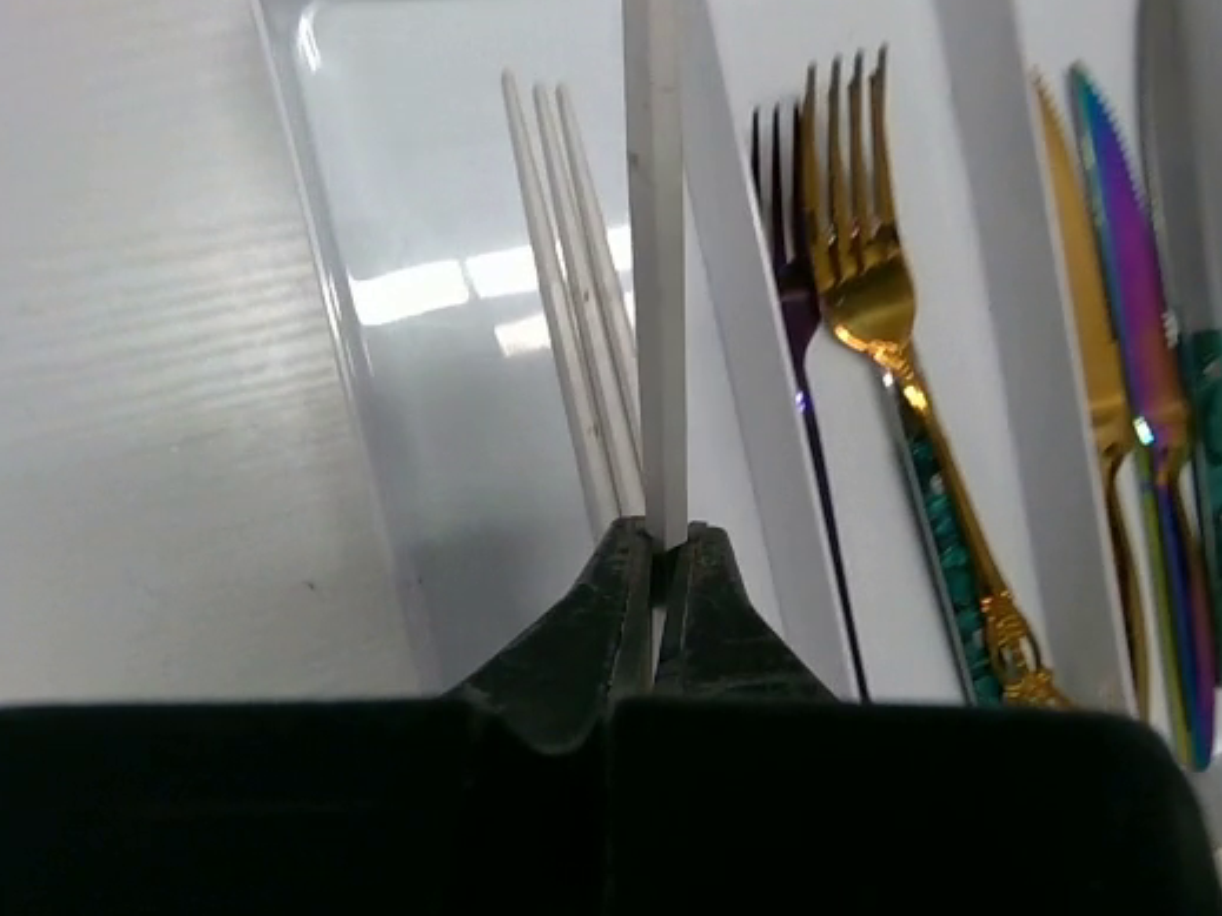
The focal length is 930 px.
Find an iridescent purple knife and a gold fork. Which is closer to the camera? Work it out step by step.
Iridescent purple knife: at (1126, 227), depth ≈ 26.7 cm
Gold fork: at (862, 281), depth ≈ 23.7 cm
Depths: 23.7 < 26.7
Answer: gold fork
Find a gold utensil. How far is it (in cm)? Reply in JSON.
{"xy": [1114, 439], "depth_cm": 26.9}
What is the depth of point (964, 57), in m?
0.243
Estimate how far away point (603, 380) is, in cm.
22.9
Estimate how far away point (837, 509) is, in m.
0.249
